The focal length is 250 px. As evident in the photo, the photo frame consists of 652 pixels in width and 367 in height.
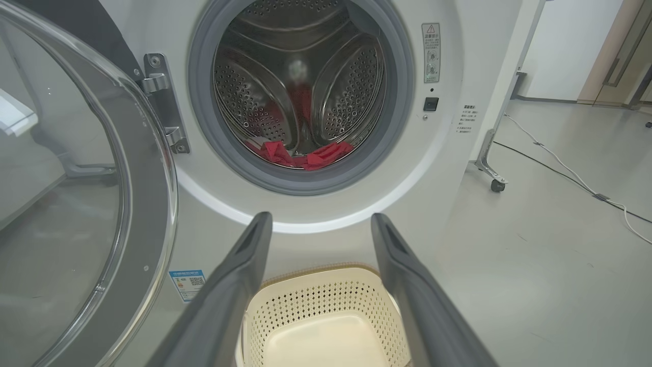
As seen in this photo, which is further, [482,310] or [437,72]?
[482,310]

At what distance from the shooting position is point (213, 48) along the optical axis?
31.3 centimetres

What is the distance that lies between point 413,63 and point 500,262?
75.9 cm

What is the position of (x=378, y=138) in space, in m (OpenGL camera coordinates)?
(0.087, 0.094, -0.422)

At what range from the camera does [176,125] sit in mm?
351

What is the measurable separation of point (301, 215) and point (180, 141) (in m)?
0.237

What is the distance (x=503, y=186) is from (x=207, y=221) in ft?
3.789

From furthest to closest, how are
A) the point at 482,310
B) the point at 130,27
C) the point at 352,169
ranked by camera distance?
the point at 482,310 → the point at 352,169 → the point at 130,27

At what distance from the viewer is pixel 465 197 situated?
3.509ft

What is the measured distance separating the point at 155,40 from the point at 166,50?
0.015 meters

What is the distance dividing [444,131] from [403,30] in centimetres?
16.7

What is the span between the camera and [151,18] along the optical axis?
0.914 ft

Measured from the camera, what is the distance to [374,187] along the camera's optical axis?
1.516ft

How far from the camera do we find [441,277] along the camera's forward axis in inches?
27.65

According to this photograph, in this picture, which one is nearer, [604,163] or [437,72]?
[437,72]

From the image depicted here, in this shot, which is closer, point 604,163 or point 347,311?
point 347,311

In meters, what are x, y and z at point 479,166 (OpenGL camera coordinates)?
(0.712, 0.127, -1.152)

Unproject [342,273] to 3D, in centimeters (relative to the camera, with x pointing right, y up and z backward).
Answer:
(3.1, -16.7, -52.0)

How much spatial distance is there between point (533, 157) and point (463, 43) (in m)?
1.476

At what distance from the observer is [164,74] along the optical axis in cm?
30.8

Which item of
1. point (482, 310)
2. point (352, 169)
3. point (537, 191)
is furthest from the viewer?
point (537, 191)

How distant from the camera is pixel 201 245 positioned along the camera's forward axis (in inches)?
18.98

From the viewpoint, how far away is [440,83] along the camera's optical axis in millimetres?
360
